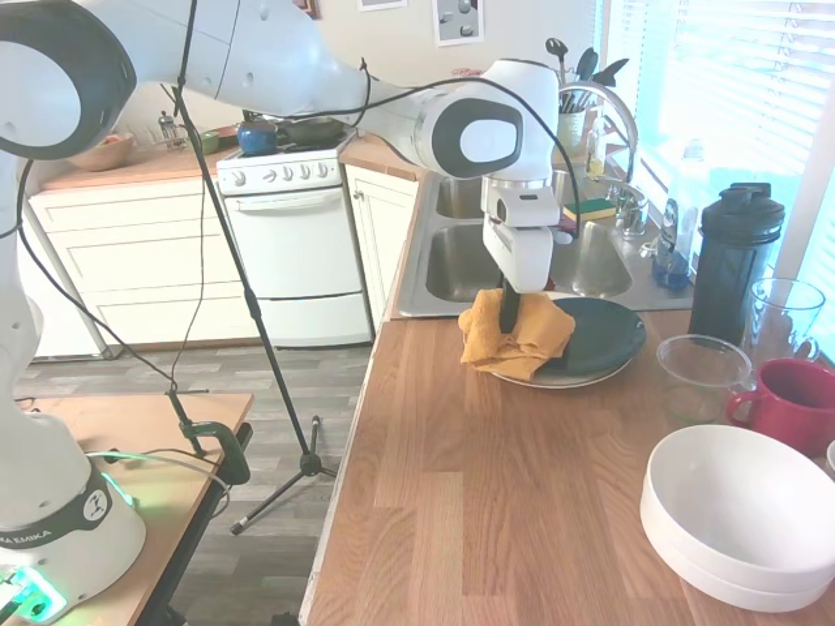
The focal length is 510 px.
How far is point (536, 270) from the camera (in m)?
0.604
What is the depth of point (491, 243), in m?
0.739
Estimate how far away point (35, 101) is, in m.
0.354
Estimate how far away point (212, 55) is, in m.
0.425
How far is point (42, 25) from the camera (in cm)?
35.1
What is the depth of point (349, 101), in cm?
59.3
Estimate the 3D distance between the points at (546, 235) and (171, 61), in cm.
41.2
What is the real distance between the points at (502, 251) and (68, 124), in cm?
47.8
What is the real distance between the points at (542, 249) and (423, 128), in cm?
19.4
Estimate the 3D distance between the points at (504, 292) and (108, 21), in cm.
51.3
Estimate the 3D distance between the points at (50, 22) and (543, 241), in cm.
48.3
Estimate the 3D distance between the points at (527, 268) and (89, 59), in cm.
45.3
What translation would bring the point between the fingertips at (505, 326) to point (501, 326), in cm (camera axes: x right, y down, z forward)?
-0.8, 0.0, -1.3
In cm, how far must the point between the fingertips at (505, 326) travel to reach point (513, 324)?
1.7
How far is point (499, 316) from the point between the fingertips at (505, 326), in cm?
1.9
